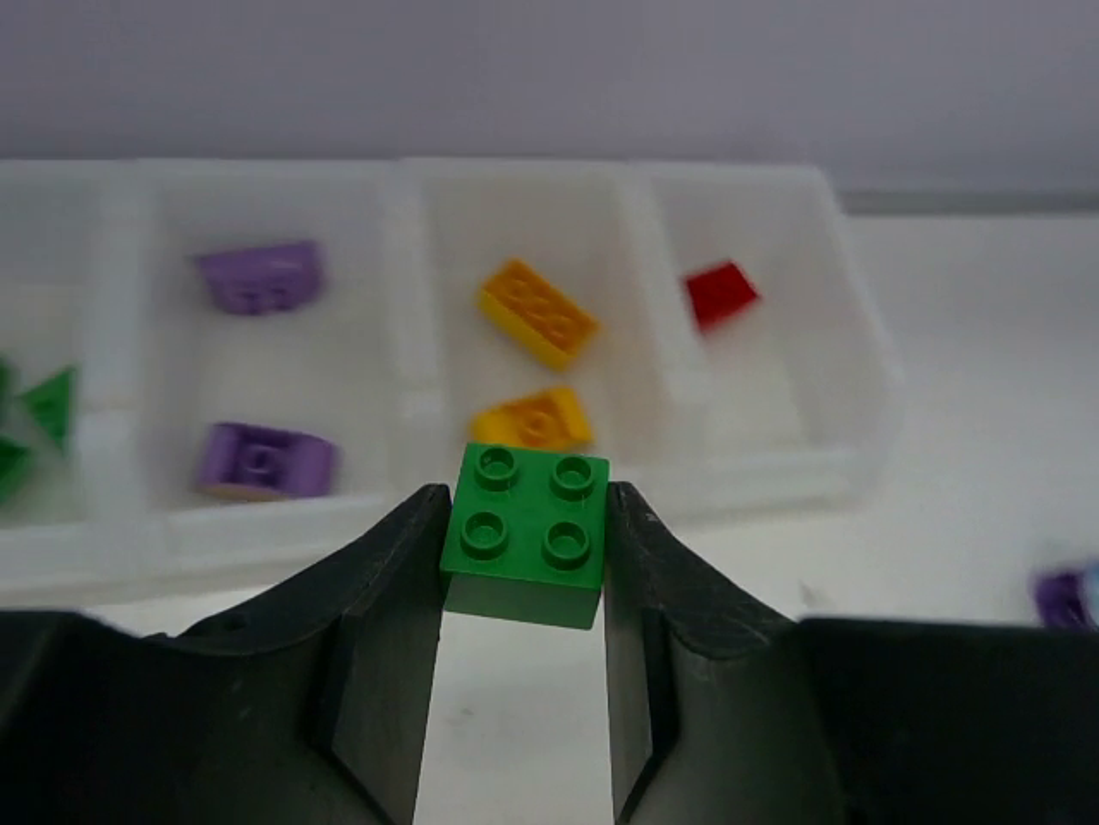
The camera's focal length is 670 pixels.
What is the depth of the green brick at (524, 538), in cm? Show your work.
Actual size ≈ 3.5 cm
Opposite edges: (515, 619), (536, 450)
Apparent size = √((536 - 515)² + (619 - 450)²) = 170 px
Depth = focal length · actual size / apparent size = 670 · 3.5 / 170 = 13.8 cm
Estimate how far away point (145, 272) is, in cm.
28.8
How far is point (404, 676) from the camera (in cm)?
10.3
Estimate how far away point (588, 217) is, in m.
0.365
